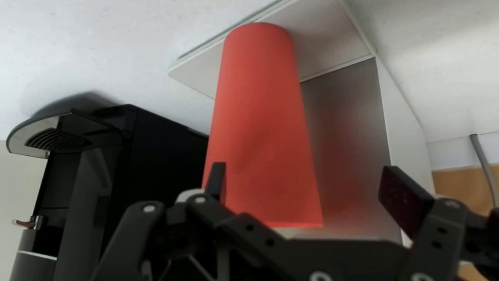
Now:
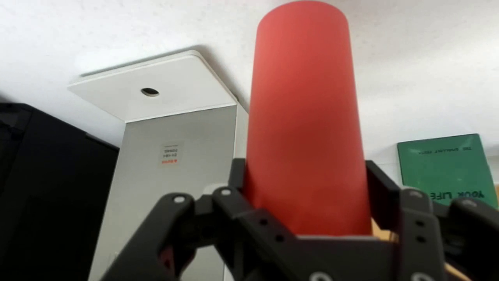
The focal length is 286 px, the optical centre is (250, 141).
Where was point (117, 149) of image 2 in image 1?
hidden
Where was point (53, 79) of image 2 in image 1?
[152, 69]
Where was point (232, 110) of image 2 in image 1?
[369, 64]
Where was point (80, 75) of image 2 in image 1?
[178, 58]
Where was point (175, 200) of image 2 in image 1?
on the gripper
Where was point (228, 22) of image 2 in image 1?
out of view
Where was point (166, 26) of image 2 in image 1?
out of view
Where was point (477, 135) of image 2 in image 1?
out of view
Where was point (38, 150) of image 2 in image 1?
[148, 150]
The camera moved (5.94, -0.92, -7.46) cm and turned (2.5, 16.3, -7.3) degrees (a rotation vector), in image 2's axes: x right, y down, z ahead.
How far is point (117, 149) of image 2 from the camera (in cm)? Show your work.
Match in image 1: hidden, so can't triangulate
Depth ≈ 57.1 cm
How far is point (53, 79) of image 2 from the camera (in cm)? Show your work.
Match in image 1: (152, 69)
Lens distortion: small
Without the rotation = (152, 69) rotated by (-2.5, -16.3, 7.3) degrees = (62, 53)
Shift in y = 53 - 79 = -26 px
Pixels from centre = 53 - 141 = -88 px
Depth = (focal length · move down - pixels from centre · move ahead) / shift = (286 · (-0.92) - (-88) · (-7.46)) / (-26) = (-263.12 - 656.48) / (-26) = -919.6 / (-26) = 35.4 cm
